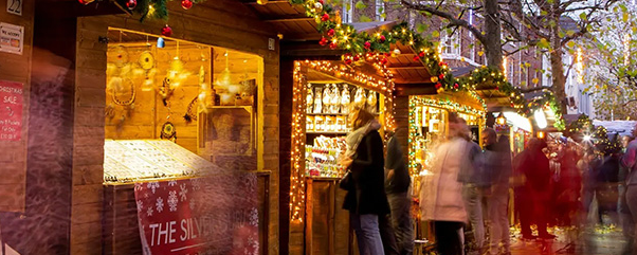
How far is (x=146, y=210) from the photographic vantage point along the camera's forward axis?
6.53 meters

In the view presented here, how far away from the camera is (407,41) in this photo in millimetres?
10324

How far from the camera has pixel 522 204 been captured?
13868mm

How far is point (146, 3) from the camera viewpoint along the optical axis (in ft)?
18.0

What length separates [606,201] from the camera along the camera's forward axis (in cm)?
1291

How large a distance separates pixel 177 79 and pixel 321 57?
1742 millimetres

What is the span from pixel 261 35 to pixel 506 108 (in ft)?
39.0

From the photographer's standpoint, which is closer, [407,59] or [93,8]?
[93,8]

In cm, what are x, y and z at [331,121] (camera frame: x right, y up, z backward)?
(20, 10, -1248)

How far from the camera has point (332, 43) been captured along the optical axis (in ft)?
27.8

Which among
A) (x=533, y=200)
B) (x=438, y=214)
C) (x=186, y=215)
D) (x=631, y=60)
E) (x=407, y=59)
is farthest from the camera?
(x=631, y=60)

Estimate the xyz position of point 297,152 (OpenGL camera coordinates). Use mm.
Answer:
(-230, -279, -9008)

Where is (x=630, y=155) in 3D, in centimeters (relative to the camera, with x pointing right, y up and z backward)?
(344, -30, -927)

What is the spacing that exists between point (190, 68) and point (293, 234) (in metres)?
2.24

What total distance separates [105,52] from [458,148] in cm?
430

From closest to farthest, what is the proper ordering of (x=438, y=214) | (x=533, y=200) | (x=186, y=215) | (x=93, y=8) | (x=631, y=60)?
(x=93, y=8)
(x=186, y=215)
(x=438, y=214)
(x=533, y=200)
(x=631, y=60)

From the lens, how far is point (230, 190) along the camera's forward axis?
767 cm

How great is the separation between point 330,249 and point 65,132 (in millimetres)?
4530

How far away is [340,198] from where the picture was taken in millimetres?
9916

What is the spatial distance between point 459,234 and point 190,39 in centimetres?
433

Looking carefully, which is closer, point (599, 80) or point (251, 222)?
point (251, 222)

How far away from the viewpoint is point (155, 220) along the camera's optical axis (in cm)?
662

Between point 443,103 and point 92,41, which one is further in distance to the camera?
point 443,103
